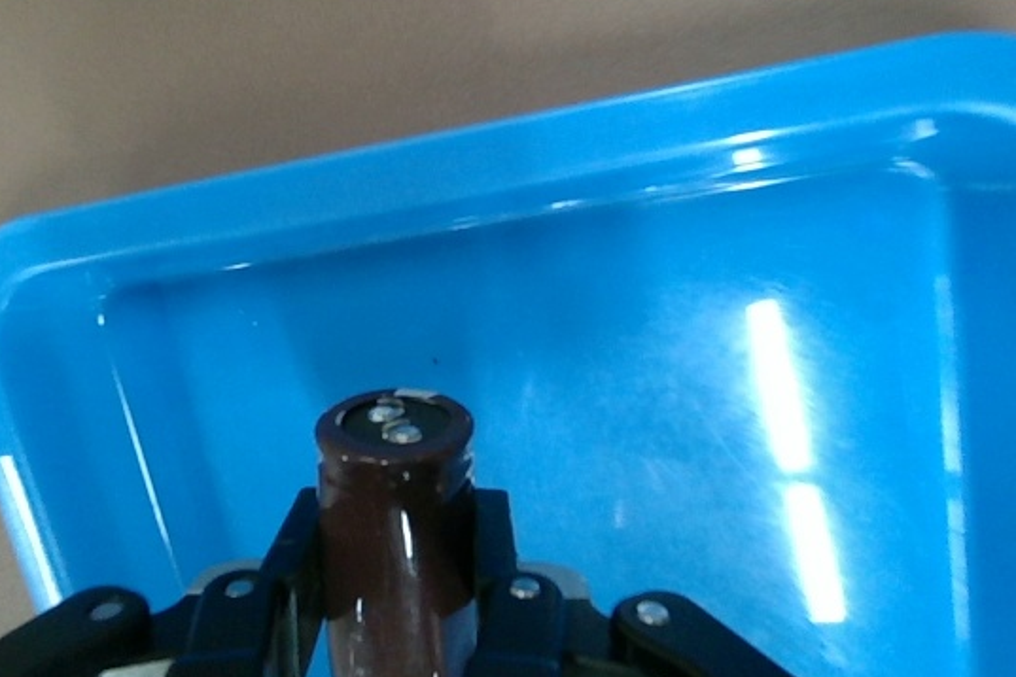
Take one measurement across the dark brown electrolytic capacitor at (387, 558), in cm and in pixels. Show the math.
Physical size: about 2.8 cm
Endpoints: (323, 559), (474, 558)
Size in the image = sqrt((474 - 323)^2 + (559 - 558)^2) = 151 px
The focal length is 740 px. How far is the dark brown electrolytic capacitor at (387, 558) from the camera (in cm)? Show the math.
Depth = focal length * physical size / size in the image = 740 * 2.8 / 151 = 13.7 cm
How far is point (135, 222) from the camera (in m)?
0.16
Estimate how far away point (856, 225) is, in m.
0.16
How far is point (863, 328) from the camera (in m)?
0.17
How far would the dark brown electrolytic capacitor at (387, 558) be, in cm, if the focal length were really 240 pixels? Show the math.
Depth = focal length * physical size / size in the image = 240 * 2.8 / 151 = 4.5 cm
